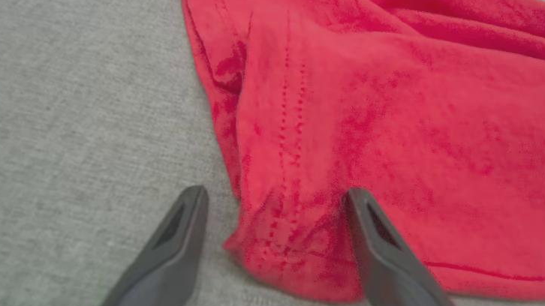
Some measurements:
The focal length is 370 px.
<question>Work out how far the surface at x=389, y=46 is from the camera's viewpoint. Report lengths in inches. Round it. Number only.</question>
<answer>5</answer>
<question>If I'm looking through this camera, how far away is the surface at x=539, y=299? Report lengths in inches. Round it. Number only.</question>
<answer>4</answer>
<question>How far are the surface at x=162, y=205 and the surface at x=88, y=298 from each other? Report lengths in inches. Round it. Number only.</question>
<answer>1</answer>
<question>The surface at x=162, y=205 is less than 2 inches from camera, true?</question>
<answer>No</answer>
